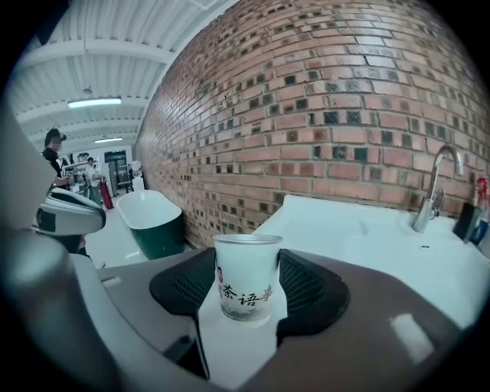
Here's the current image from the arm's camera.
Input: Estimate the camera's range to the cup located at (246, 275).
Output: 8.3cm from the camera.
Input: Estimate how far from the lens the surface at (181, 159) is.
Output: 95.4cm.
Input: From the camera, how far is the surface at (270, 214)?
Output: Somewhere near 52.3cm.
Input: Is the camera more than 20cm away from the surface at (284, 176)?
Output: Yes
